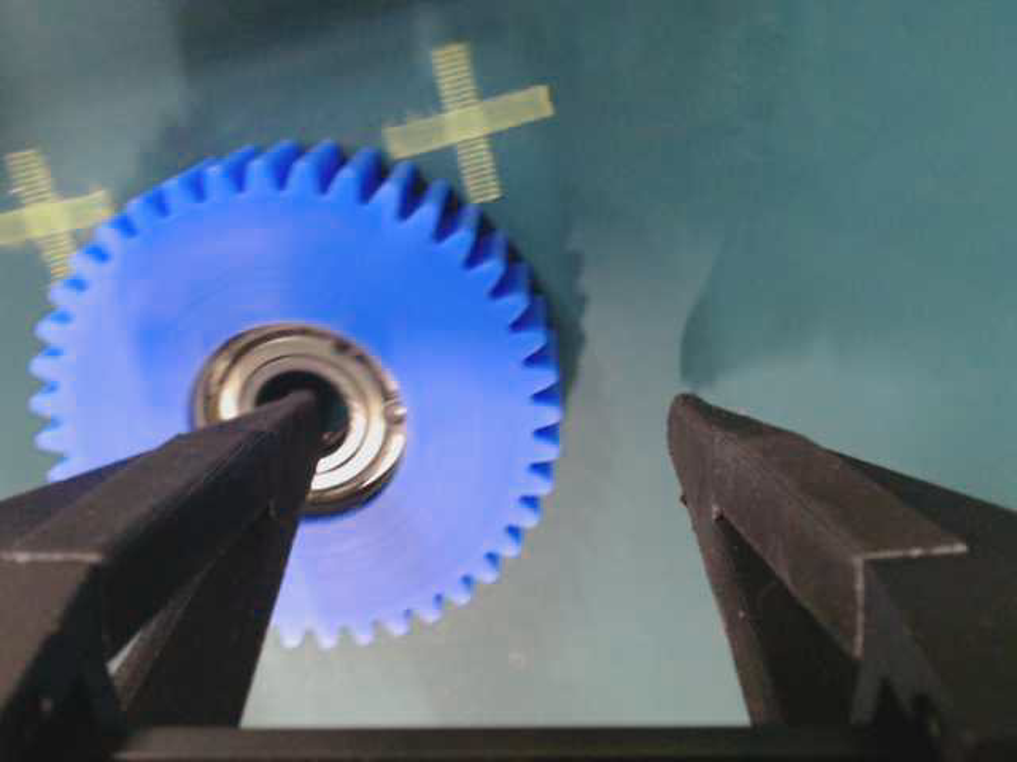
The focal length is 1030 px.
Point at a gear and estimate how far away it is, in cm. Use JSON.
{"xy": [429, 304], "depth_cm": 15.5}
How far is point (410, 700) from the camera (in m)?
0.205
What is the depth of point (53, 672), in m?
0.079
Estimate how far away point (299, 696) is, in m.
0.206
